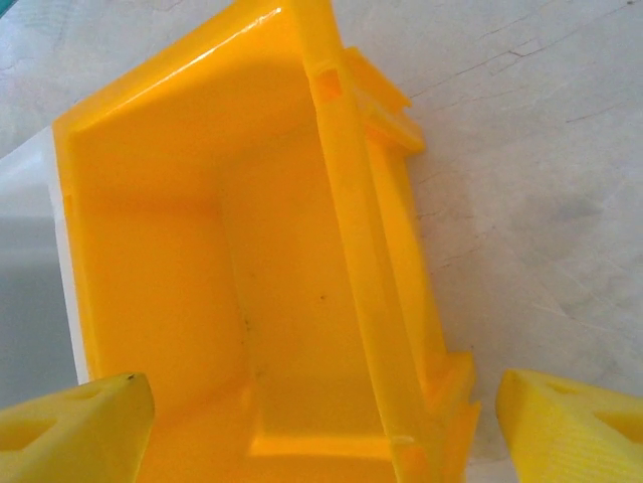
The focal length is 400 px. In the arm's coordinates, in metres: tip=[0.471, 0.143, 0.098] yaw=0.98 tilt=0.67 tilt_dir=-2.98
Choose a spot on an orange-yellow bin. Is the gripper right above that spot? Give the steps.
Orange-yellow bin: at (246, 252)
Going straight down, the gripper lands at: (415, 329)
Error right in the picture ≈ -0.084 m
Error up in the picture ≈ 0.032 m
Picture right, in the arm's axes = (cos(yaw), sin(yaw)) = (cos(0.98), sin(0.98)) = (0.557, 0.830)
Picture up, in the arm's axes = (-sin(yaw), cos(yaw)) = (-0.830, 0.557)
Move = error right × picture right + error up × picture up = -0.084 × (0.557, 0.830) + 0.032 × (-0.830, 0.557) = (-0.073, -0.052) m
New position = tip + move = (0.471, 0.143) + (-0.073, -0.052) = (0.398, 0.091) m
Distance to move = √((-0.073)² + (-0.052)²) = 0.090 m
Lined up (within 0.02 m)? 0.090 ≥ 0.02, so no
